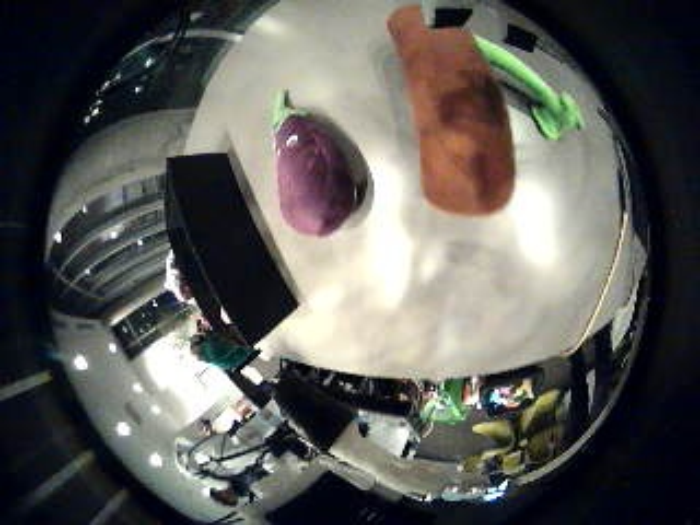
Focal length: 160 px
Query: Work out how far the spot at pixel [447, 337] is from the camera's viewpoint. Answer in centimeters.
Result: 21.0 cm
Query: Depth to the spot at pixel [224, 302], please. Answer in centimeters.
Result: 21.9 cm
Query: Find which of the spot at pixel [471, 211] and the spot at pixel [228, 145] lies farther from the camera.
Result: the spot at pixel [228, 145]
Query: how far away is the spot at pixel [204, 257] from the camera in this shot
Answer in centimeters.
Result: 21.0 cm
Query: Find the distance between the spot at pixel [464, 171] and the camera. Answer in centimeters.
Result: 7.9 cm
